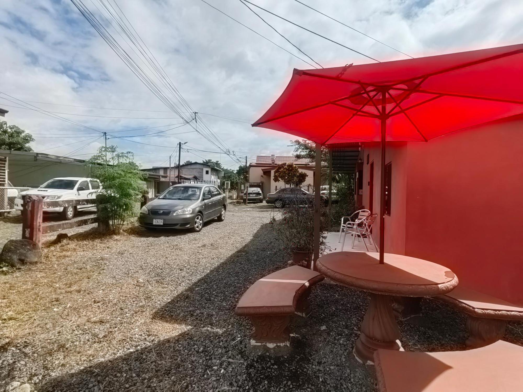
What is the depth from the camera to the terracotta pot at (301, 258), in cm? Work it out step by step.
Edges: (292, 259), (311, 259)
Real size across the line of sight ≈ 33.0 cm
Size in pixels = 311 - 292 = 19 px
Focal length ≈ 250 px
Distance = focal length * real size / size in pixels = 250 * 33.0 / 19 = 434.2 cm
